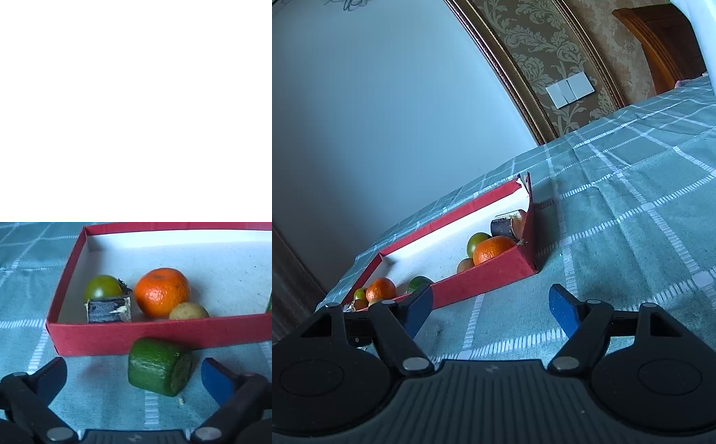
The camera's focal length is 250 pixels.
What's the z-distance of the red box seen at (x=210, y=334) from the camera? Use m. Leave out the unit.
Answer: 0.168
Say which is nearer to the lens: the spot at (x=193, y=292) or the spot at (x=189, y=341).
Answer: spot at (x=189, y=341)
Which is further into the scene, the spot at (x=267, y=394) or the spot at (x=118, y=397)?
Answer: spot at (x=118, y=397)
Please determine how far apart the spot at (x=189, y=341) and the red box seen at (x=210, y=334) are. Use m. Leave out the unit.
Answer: 0.016
